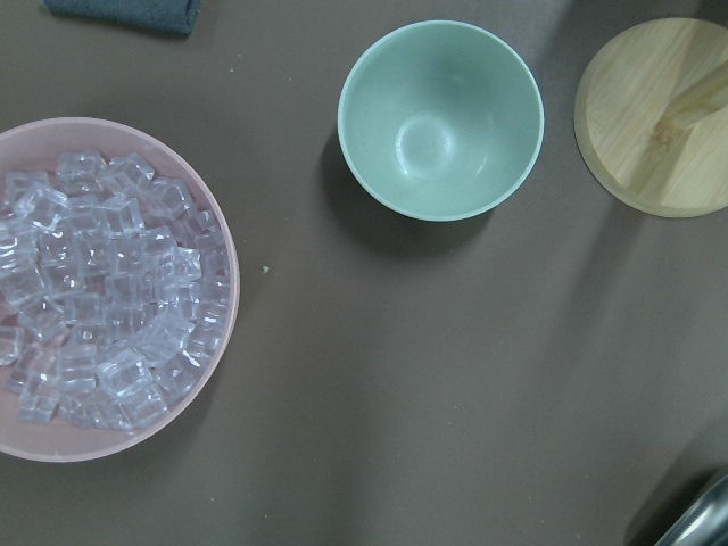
Say the depth of the point at [646, 501]. I need it in mm.
~375 millimetres.
How far do you reckon the point at [396, 39] is from the point at [552, 311] in mm?
~220 millimetres.
Report the depth value at the point at [552, 311]. I need it in mm.
~386 millimetres.
Need depth of the point at [250, 369] from the camera. I need it in mm.
~388 millimetres.
Say whether the point at [396, 39] is located less than 700 millimetres from the camera that shot this.
Yes.
Find the depth of the point at [316, 139]. I need it in mm.
~401 millimetres.
